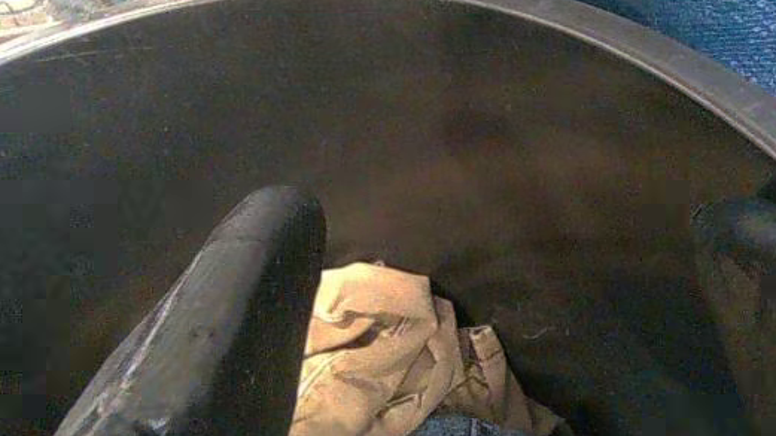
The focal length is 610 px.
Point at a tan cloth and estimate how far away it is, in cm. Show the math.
Location: (389, 360)
Edges: (357, 263), (406, 435)
Size in pixels = sqrt((406 - 357)^2 + (435 - 263)^2) = 179 px
Physical size: about 6.7 cm
Depth = focal length * physical size / size in pixels = 610 * 6.7 / 179 = 22.8 cm
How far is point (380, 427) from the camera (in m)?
0.219
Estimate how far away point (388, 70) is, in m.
0.178
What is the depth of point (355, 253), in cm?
25.6
